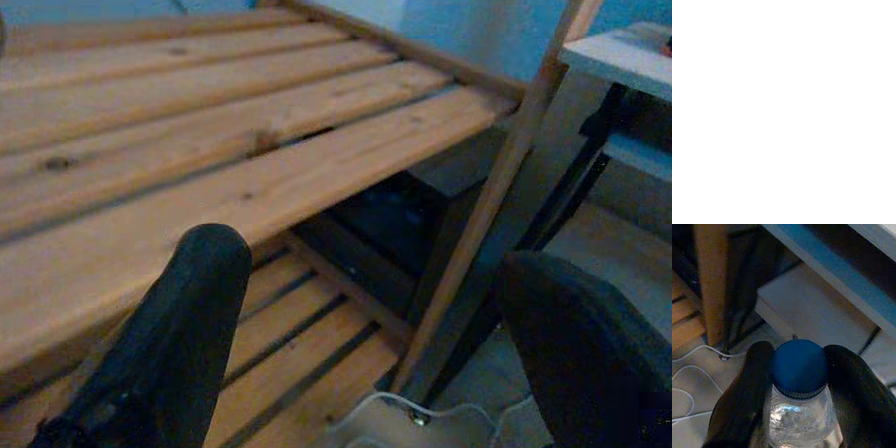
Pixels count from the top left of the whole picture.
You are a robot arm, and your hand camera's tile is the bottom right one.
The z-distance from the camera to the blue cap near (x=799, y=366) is 8.7cm.
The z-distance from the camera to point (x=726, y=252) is 36.8cm.
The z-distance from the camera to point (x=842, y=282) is 17.7cm.
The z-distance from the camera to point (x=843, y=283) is 17.6cm.
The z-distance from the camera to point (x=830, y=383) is 8.8cm.
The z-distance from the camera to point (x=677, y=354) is 67.6cm.
